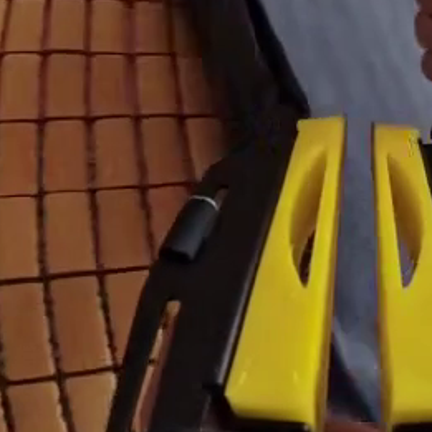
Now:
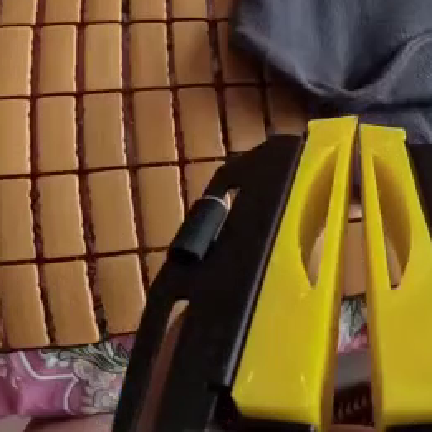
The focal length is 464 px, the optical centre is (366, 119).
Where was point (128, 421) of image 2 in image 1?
on the gripper
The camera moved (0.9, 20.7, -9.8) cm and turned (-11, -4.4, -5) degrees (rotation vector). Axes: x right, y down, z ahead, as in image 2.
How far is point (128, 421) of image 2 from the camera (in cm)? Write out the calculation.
Match in image 1: it moves with the camera, so can't triangulate
Estimated depth ≈ 5.5 cm
